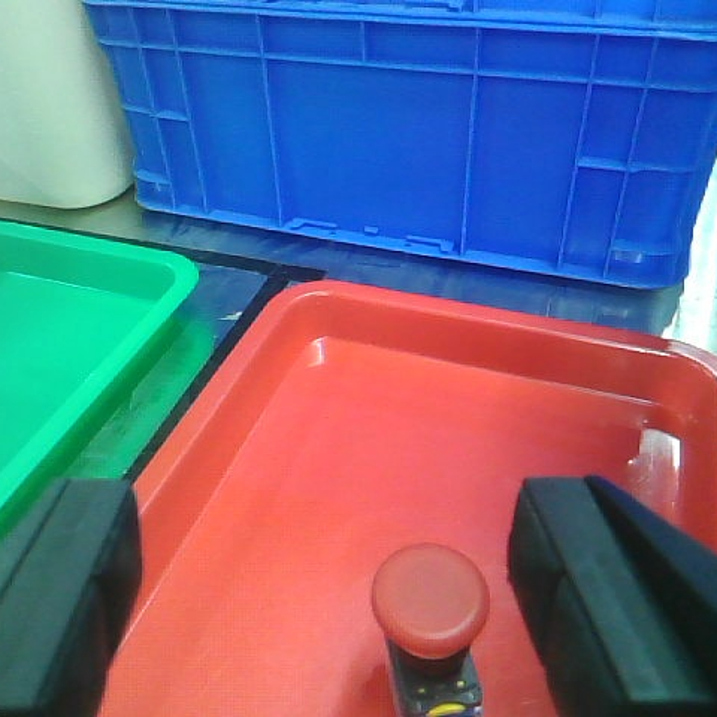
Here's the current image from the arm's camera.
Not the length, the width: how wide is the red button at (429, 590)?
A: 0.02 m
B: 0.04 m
B
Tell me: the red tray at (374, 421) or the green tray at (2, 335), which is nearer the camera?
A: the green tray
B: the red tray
B
